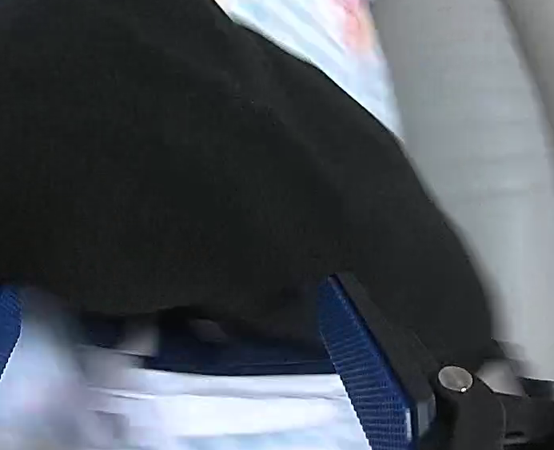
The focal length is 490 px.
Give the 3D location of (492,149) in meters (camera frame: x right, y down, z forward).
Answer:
(0.306, -0.094, 0.639)

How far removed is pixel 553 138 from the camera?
66.2 cm

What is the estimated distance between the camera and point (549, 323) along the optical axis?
590mm

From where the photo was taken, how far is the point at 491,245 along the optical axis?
2.002 feet

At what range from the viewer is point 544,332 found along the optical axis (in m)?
0.586

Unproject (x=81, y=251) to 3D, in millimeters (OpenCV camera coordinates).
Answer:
(-57, 9, 136)

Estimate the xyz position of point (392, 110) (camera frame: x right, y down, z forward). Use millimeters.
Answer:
(152, -141, 610)

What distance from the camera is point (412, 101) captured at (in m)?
0.652

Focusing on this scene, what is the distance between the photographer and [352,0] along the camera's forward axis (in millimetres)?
510

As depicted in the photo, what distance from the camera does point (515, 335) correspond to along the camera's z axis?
58.3 cm

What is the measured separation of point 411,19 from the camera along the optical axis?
0.672 metres

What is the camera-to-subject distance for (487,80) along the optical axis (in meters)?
0.656
